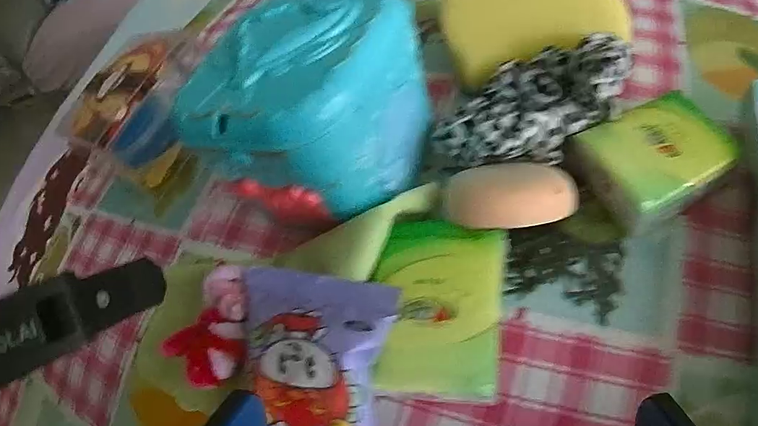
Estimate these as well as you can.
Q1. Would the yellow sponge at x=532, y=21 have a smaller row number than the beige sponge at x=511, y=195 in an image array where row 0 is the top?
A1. yes

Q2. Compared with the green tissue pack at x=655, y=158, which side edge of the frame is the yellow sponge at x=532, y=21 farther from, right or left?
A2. right

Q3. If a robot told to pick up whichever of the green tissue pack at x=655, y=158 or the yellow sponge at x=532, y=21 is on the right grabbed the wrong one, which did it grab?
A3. the yellow sponge

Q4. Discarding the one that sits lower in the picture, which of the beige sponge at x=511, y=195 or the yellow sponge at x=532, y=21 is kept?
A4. the yellow sponge

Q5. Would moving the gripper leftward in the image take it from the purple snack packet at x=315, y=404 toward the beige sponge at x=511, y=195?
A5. no

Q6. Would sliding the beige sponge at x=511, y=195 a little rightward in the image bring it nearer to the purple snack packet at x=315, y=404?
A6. no

